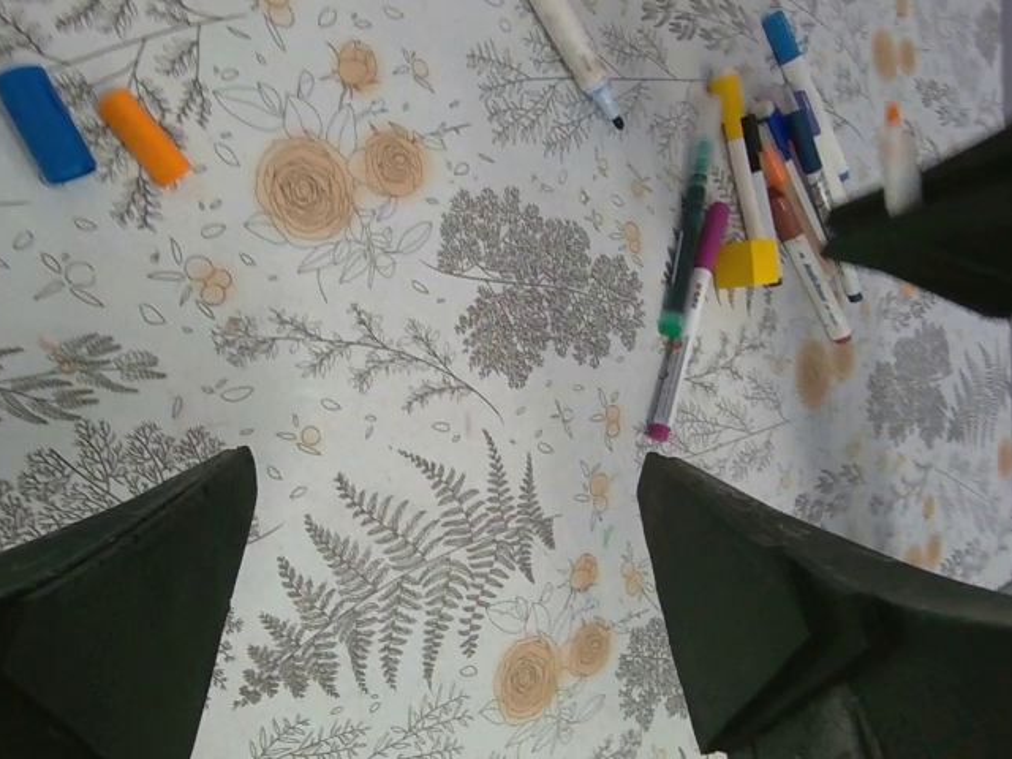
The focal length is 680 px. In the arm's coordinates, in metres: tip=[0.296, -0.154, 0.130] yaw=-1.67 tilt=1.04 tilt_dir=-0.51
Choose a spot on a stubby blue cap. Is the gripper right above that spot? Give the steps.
Stubby blue cap: pixel (37, 111)
Where the gripper would land: (265, 448)
Offset right in the picture ~ -0.075 m
Offset up in the picture ~ 0.100 m
Picture right, in the arm's axes = (cos(yaw), sin(yaw)) = (cos(-1.67), sin(-1.67)) = (-0.099, -0.995)
Picture up, in the arm's axes = (-sin(yaw), cos(yaw)) = (0.995, -0.099)
Move = offset right * picture right + offset up * picture up = -0.075 * (-0.099, -0.995) + 0.100 * (0.995, -0.099) = (0.107, 0.065) m
Target = tip + move = (0.296, -0.154) + (0.107, 0.065) = (0.403, -0.089) m
Distance to move = sqrt(0.107**2 + 0.065**2) = 0.125 m
Lined up (within 0.02 m)? 0.125 >= 0.02, so no
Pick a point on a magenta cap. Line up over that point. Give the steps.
Magenta cap: pixel (717, 214)
Where the gripper would land: (265, 448)
Offset right in the picture ~ 0.253 m
Offset up in the picture ~ 0.126 m
Picture right, in the arm's axes = (cos(yaw), sin(yaw)) = (cos(-1.67), sin(-1.67)) = (-0.099, -0.995)
Picture up, in the arm's axes = (-sin(yaw), cos(yaw)) = (0.995, -0.099)
Move = offset right * picture right + offset up * picture up = 0.253 * (-0.099, -0.995) + 0.126 * (0.995, -0.099) = (0.100, -0.264) m
Target = tip + move = (0.296, -0.154) + (0.100, -0.264) = (0.396, -0.418) m
Distance to move = sqrt(0.100**2 + (-0.264)**2) = 0.282 m
Lined up to begin with (within 0.02 m)? 0.282 >= 0.02, so no
